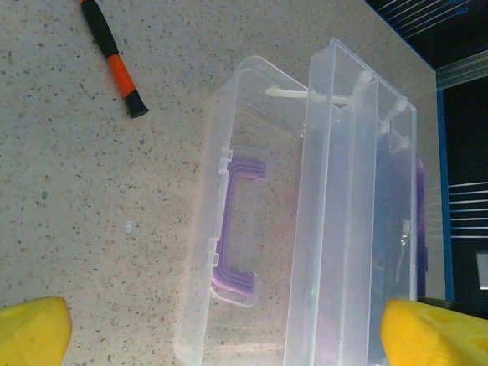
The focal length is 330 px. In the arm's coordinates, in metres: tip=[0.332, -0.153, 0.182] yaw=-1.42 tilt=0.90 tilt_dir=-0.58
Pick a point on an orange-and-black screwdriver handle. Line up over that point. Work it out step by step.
Orange-and-black screwdriver handle: pixel (92, 12)
Where the gripper would land: (68, 275)
Offset right in the image ~ -0.001 m
Offset up in the image ~ 0.192 m
Image right, in the arm's axes = (cos(yaw), sin(yaw)) = (cos(-1.42), sin(-1.42)) = (0.150, -0.989)
Image up, in the arm's axes = (-sin(yaw), cos(yaw)) = (0.989, 0.150)
Move = offset right * image right + offset up * image up = -0.001 * (0.150, -0.989) + 0.192 * (0.989, 0.150) = (0.190, 0.030) m
Target = tip + move = (0.332, -0.153) + (0.190, 0.030) = (0.522, -0.123) m
Distance to move = sqrt(0.190**2 + 0.030**2) = 0.192 m
Already lined up (within 0.02 m)? 0.192 >= 0.02, so no
